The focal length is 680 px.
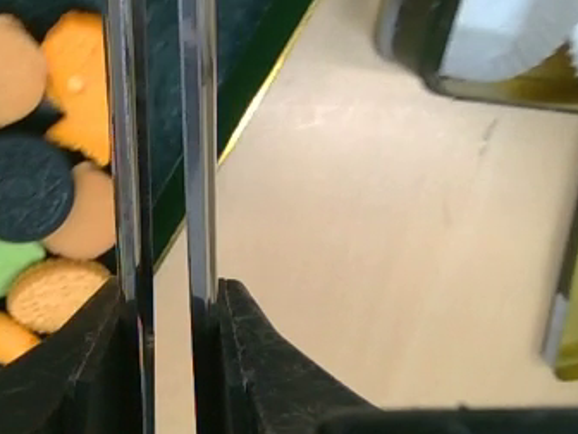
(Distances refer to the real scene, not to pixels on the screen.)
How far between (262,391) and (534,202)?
326mm

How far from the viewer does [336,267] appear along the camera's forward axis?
364 millimetres

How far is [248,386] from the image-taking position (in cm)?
8.6

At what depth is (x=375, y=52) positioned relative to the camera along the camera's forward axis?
0.310 meters

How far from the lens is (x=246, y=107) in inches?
11.00

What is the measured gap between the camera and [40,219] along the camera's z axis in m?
0.265

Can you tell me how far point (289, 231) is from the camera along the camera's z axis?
0.344m

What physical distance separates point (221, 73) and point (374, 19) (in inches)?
2.82

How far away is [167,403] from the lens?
37.8 cm

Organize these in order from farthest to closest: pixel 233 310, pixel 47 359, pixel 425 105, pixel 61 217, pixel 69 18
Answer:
pixel 425 105 > pixel 61 217 > pixel 69 18 > pixel 233 310 > pixel 47 359

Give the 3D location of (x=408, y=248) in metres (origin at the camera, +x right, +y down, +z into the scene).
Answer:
(0.063, 0.017, 0.371)

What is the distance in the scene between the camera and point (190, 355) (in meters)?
0.365

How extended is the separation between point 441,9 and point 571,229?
0.631 ft

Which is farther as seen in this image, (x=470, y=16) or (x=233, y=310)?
(x=470, y=16)

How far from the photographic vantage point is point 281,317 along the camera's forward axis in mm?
370

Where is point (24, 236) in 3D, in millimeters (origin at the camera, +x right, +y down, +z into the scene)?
(-108, 8, 264)

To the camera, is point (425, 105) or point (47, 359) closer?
point (47, 359)

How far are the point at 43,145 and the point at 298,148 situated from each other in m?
0.119

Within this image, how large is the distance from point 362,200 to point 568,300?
149mm

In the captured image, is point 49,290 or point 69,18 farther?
point 49,290

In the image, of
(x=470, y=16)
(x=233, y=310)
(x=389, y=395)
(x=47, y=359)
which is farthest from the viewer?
(x=389, y=395)

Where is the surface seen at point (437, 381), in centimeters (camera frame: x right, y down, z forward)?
(9.1, 10.2, 43.1)

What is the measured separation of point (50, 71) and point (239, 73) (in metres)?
0.079
